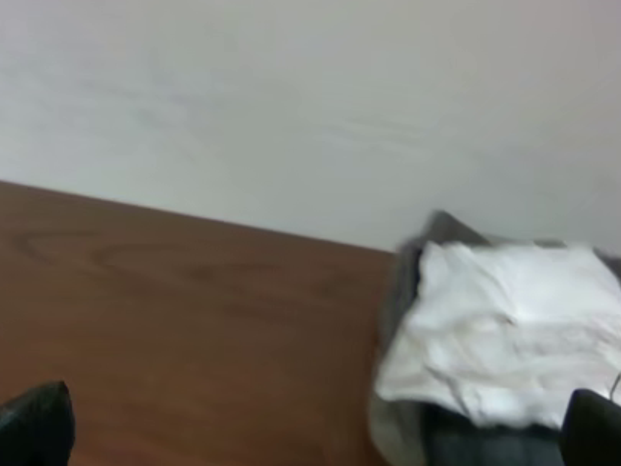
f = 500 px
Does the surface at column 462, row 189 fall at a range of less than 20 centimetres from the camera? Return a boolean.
False

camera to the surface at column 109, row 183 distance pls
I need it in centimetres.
60.7 centimetres, roughly.

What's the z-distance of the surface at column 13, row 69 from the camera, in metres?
Depth: 0.547 metres.

